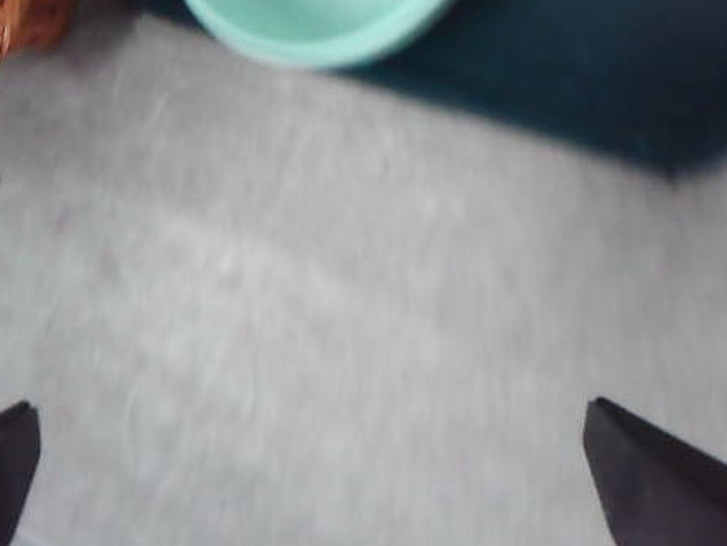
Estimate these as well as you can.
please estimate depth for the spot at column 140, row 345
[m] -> Its depth is about 0.331 m.
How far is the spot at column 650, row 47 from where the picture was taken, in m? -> 0.267 m or so.
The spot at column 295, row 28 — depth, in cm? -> The spot at column 295, row 28 sits about 26.6 cm away.
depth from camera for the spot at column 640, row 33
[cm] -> Roughly 26.8 cm from the viewpoint.
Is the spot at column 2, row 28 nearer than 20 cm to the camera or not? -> Nope
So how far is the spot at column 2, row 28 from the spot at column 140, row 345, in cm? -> Roughly 14.4 cm in a straight line.
